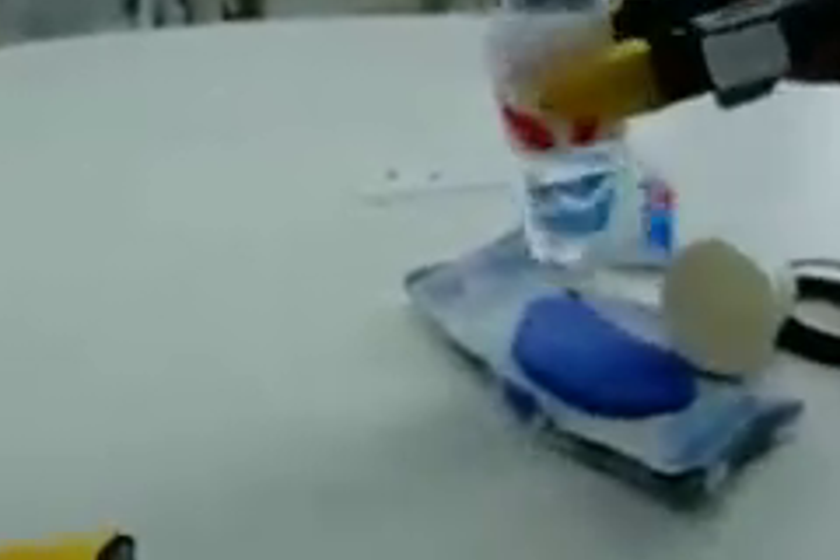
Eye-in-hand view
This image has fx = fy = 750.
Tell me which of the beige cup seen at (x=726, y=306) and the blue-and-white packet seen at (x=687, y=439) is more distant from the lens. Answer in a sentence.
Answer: Between the beige cup seen at (x=726, y=306) and the blue-and-white packet seen at (x=687, y=439), the object deeper in the scene is the beige cup.
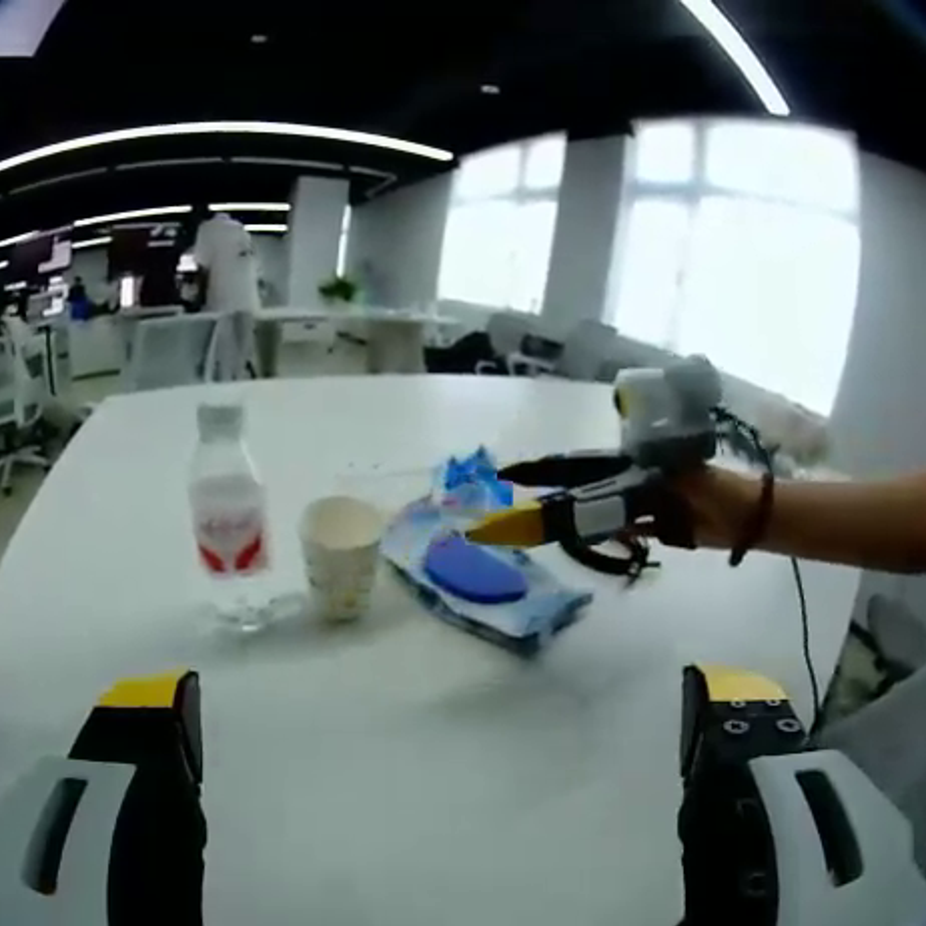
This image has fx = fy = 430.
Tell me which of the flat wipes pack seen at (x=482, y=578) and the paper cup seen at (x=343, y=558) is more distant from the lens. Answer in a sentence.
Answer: Between the flat wipes pack seen at (x=482, y=578) and the paper cup seen at (x=343, y=558), the object deeper in the scene is the flat wipes pack.
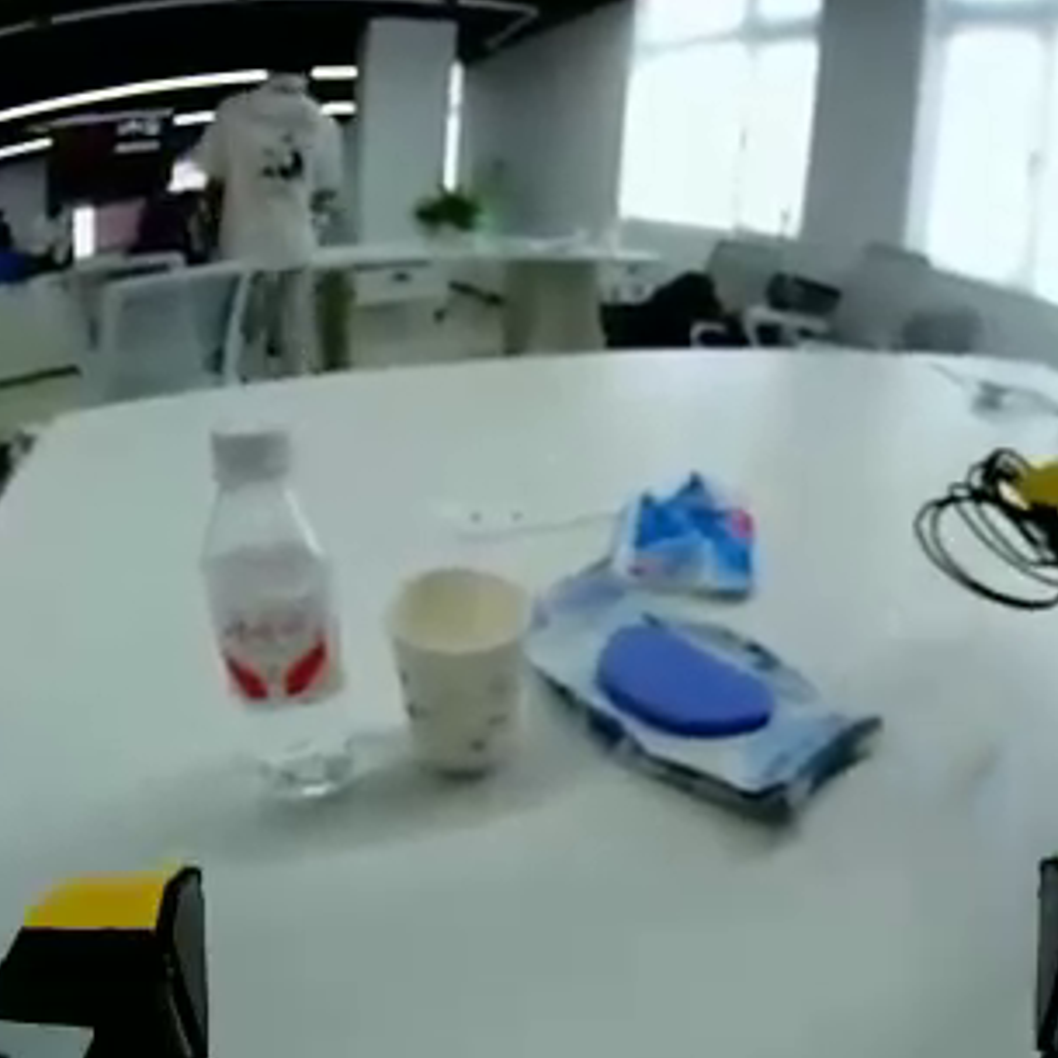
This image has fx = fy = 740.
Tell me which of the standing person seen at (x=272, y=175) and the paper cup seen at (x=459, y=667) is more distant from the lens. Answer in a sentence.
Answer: Between the standing person seen at (x=272, y=175) and the paper cup seen at (x=459, y=667), the object deeper in the scene is the standing person.
